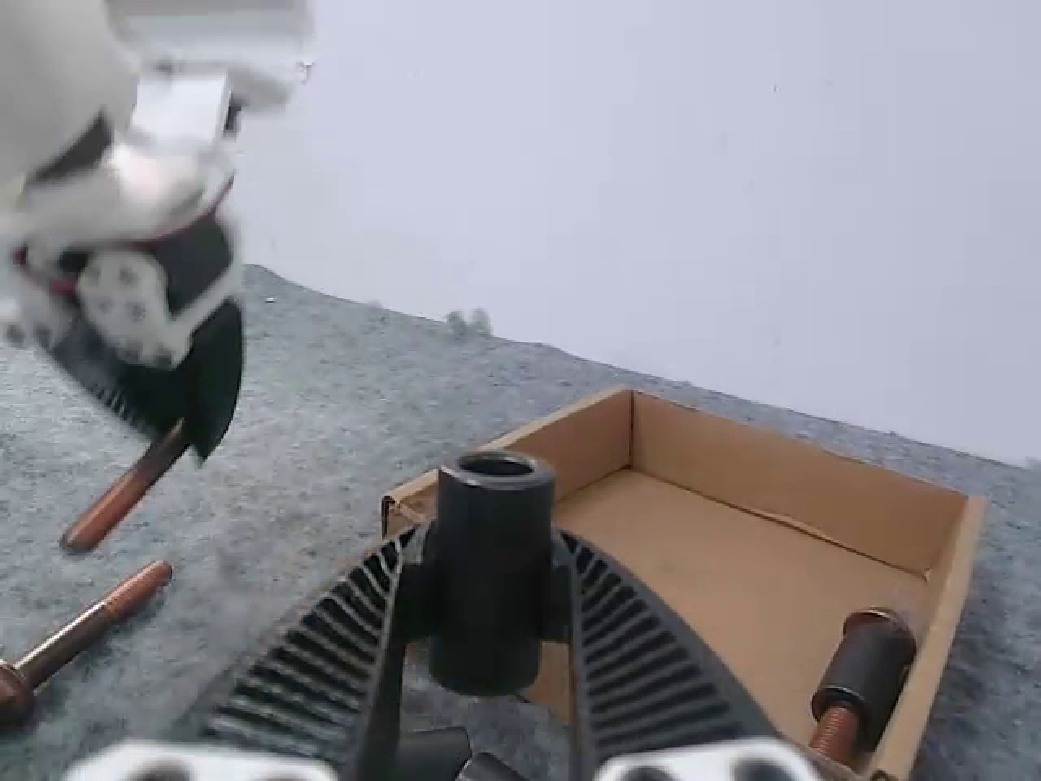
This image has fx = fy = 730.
- How wide is the dark sleeve from the gripper's point of view? Answer in a sentence.
- From the image, the width of the dark sleeve is estimated at 0.7 in.
- Range to the cardboard box? Answer in a sentence.
- The scene depth at the cardboard box is 12.1 in.
- Range to the dark sleeve? Answer in a sentence.
- Measured from the camera, the dark sleeve is 4.3 in away.
- Work out how far the dark sleeve seen at (490, 610) is from the cardboard box seen at (781, 472). Answer in a sentence.
- The distance of the dark sleeve from the cardboard box is about 8.9 in.
- Determine the length of the dark sleeve. Answer in a sentence.
- The estimated length of the dark sleeve is 1.5 in.
